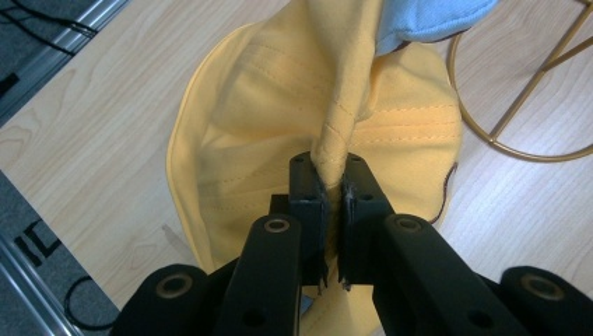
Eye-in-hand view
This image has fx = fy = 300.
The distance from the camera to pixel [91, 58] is 0.301 m.
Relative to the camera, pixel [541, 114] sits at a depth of 0.261 m.
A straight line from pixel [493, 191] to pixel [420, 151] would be 0.169 m long.
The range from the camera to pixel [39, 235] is 0.944 m.
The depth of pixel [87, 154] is 0.289 m.
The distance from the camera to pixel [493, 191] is 0.257 m.
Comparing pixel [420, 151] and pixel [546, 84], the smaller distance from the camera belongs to pixel [420, 151].
